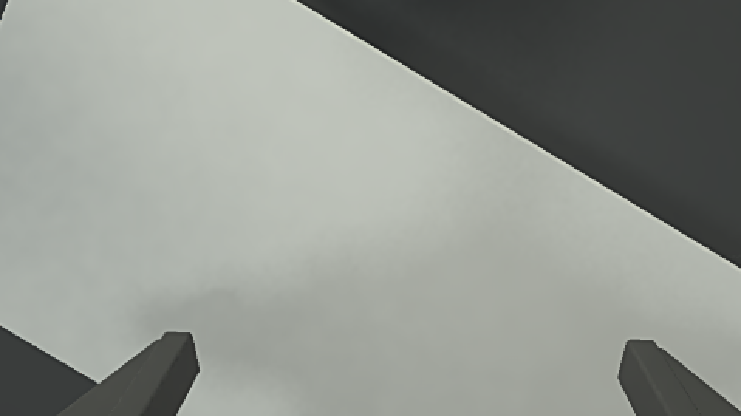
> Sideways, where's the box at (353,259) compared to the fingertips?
0.5 in to the left
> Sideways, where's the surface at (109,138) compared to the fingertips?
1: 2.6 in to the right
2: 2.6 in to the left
2
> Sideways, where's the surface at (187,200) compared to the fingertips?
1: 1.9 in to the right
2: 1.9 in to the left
2
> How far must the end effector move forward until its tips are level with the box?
0.7 in
